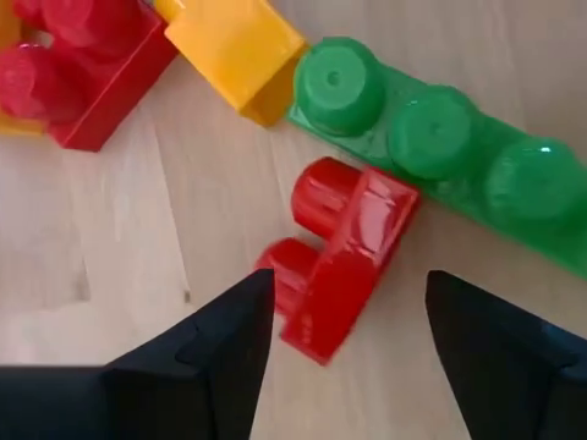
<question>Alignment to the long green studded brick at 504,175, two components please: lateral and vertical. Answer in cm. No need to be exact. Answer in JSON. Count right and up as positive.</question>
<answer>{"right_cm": 4, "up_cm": 3}</answer>
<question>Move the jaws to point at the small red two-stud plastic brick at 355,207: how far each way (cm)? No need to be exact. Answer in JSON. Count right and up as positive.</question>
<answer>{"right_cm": 0, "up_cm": 2}</answer>
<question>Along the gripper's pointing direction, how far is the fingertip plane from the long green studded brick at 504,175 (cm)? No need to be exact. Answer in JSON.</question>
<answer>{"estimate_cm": 1}</answer>
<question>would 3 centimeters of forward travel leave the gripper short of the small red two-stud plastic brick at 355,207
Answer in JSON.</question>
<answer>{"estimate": false}</answer>
